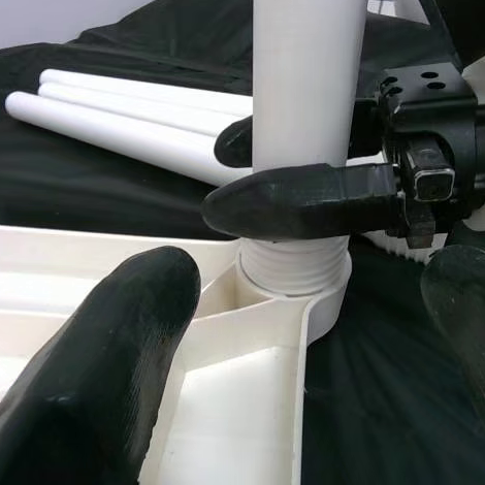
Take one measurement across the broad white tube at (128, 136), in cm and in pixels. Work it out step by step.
Actual size ~ 3.0 cm
Edge pixels: (122, 154), (134, 119)
Apparent size = sqrt((134 - 122)**2 + (154 - 119)**2) = 37 px
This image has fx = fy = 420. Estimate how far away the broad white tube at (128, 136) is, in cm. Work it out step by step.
Distance = focal length * actual size / apparent size = 420 * 3.0 / 37 = 34.1 cm
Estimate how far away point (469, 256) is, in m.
0.089
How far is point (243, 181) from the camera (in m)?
0.150
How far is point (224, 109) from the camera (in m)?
0.359
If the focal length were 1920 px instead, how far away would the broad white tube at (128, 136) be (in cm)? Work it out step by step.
Distance = focal length * actual size / apparent size = 1920 * 3.0 / 37 = 155.7 cm
